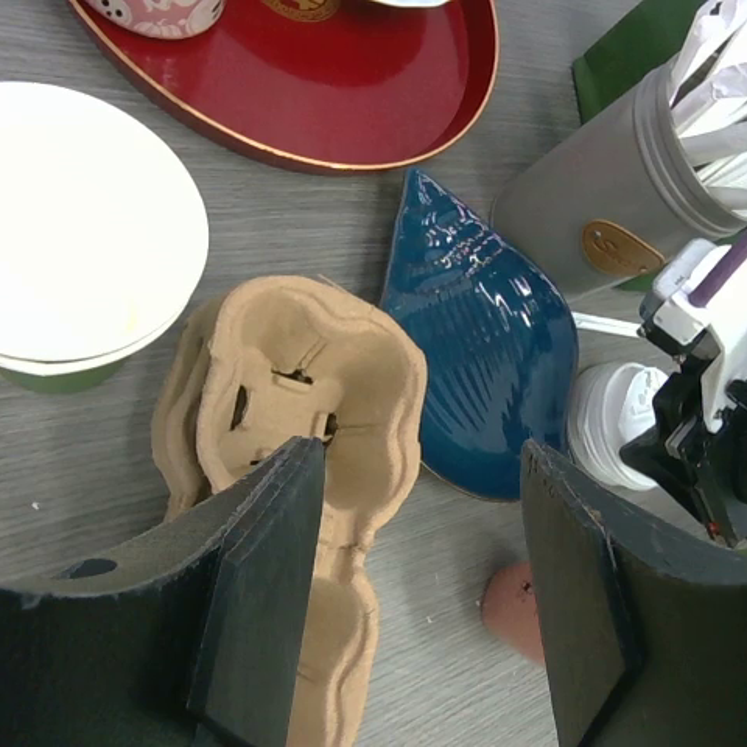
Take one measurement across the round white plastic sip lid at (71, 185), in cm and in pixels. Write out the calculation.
Real size: about 8.3 cm
Edge pixels: (71, 91), (71, 360)
Size in the image = 360 - 91 = 269 px
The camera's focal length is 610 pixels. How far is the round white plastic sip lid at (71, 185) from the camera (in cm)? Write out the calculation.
Distance from the camera = focal length * real size / size in the image = 610 * 8.3 / 269 = 18.8 cm
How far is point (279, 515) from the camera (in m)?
0.106
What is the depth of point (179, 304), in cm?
19.5
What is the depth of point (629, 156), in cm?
33.4
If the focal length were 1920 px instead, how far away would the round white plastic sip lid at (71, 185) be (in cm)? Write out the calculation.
Distance from the camera = focal length * real size / size in the image = 1920 * 8.3 / 269 = 59.2 cm
